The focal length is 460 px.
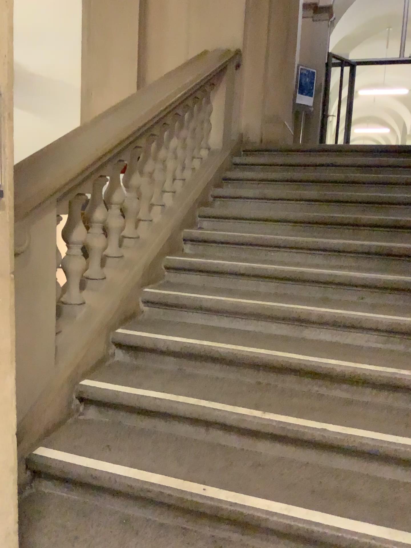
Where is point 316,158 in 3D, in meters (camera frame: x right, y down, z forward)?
(0.99, -1.02, 4.10)

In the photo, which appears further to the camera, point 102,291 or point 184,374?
point 102,291

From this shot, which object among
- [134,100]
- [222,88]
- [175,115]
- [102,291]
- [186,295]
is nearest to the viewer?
[102,291]

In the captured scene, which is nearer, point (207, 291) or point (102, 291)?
point (102, 291)

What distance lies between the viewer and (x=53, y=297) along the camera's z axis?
188 centimetres

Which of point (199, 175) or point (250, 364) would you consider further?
point (199, 175)

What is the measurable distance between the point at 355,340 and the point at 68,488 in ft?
4.71

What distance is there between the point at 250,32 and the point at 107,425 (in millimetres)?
4005

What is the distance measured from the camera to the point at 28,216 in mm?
1718

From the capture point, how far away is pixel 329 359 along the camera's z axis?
81.0 inches

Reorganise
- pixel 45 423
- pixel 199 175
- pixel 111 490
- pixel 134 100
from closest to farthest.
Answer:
pixel 111 490, pixel 45 423, pixel 134 100, pixel 199 175

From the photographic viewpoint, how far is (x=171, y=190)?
326cm

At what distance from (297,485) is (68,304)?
1338mm

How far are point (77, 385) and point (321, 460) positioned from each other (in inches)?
42.2

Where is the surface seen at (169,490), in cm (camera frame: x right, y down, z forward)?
(-13, 75, 158)

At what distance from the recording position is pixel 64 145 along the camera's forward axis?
87.5 inches

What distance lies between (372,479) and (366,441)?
5.4 inches

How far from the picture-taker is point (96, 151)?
6.90 feet

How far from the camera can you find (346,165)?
12.8 feet

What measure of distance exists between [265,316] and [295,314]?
0.16m

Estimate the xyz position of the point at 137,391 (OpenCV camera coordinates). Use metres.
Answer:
(-0.30, 0.51, 1.95)

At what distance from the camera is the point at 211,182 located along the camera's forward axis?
12.8 feet

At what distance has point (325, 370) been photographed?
79.6 inches
